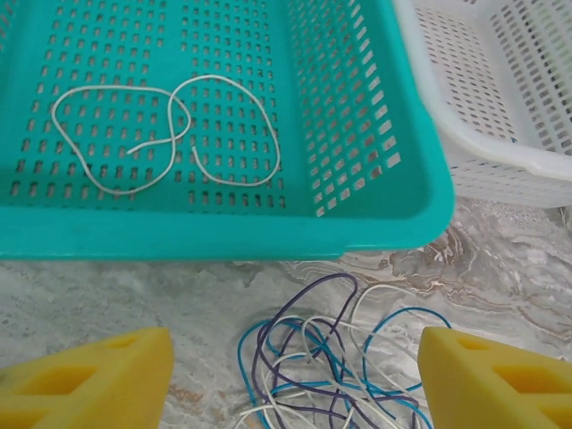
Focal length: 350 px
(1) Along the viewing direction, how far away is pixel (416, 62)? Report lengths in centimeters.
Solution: 18.9 cm.
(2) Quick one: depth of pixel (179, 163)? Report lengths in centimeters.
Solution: 23.8 cm.
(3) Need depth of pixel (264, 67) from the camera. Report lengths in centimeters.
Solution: 29.8 cm.
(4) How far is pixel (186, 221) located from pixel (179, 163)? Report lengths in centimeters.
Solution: 13.4 cm.
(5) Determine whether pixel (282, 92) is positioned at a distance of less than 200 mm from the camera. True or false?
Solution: False.
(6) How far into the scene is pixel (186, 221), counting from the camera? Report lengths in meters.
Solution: 0.116 m.
